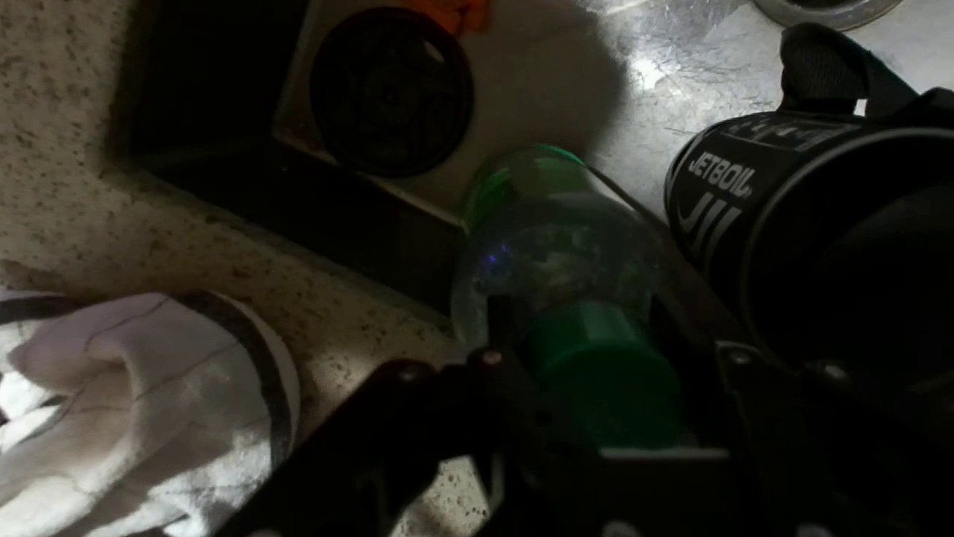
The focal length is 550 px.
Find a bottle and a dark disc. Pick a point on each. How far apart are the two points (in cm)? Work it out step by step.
Bottle: pixel (561, 252), depth: about 17.8 cm
Dark disc: pixel (392, 84), depth: about 35.7 cm
Gap across the image: about 14.3 cm
Depth gap = 35.7 - 17.8 = 17.9 cm
Total distance = sqrt(gap across the image^2 + depth gap^2) = sqrt(14.3^2 + 17.9^2) = 22.9 cm
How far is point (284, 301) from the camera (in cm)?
24.9
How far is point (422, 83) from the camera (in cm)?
35.6
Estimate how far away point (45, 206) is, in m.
0.25
